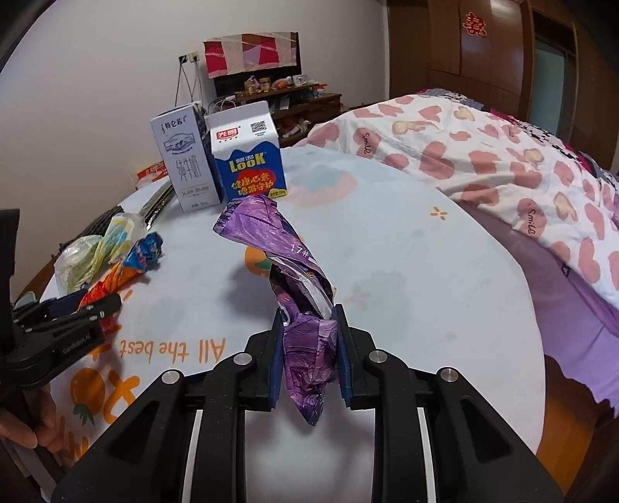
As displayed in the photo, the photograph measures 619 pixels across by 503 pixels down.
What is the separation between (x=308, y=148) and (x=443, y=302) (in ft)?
0.998

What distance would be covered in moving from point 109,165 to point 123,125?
0.337 metres

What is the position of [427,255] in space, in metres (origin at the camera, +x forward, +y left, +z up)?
(0.183, -0.102, -0.001)

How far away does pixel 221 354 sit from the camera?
14.5 cm

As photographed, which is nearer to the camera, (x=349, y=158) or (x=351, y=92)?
(x=349, y=158)

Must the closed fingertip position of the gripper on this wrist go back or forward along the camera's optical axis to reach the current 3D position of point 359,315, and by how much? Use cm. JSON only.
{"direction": "forward", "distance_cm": 2.6}

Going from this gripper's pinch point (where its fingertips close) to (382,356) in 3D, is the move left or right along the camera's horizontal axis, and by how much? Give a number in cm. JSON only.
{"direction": "right", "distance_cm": 2.5}

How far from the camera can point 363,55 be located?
245.4cm

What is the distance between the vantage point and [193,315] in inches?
6.68

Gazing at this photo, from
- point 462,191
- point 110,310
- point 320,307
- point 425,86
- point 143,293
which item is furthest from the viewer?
point 425,86

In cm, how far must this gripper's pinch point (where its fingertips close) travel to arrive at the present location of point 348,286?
5.6

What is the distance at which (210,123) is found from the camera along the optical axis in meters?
0.220

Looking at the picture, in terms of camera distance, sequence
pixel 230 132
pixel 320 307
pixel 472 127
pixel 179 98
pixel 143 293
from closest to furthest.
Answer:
1. pixel 320 307
2. pixel 143 293
3. pixel 230 132
4. pixel 472 127
5. pixel 179 98

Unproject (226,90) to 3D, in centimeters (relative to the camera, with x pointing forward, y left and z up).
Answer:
(157.0, 66.1, 135.6)

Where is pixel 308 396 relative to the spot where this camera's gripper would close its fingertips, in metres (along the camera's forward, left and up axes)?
(-0.037, 0.000, -0.026)

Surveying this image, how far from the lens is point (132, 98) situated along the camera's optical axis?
1.157m

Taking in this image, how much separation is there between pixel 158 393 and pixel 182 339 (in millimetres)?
114

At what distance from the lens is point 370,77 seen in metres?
2.803

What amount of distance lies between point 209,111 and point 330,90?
162.5 centimetres

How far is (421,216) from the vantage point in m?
0.216

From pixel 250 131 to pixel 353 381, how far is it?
0.806 feet

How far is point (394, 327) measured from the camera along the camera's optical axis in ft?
0.476

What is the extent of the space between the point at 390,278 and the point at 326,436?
0.120m

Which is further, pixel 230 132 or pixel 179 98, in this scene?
pixel 179 98

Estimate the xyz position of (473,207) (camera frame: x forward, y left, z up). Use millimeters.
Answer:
(502, -434, 120)

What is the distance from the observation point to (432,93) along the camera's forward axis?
1.213 metres
